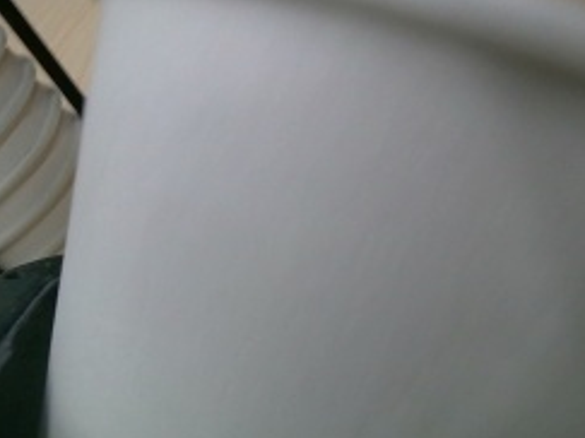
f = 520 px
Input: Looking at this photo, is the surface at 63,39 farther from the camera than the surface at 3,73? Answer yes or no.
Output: Yes.
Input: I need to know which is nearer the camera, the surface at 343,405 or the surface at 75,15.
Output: surface at 343,405
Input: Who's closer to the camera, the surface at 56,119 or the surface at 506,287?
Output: surface at 506,287
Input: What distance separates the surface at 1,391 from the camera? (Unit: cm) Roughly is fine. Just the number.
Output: 6
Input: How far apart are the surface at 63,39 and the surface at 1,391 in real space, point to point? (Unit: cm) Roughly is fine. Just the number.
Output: 43
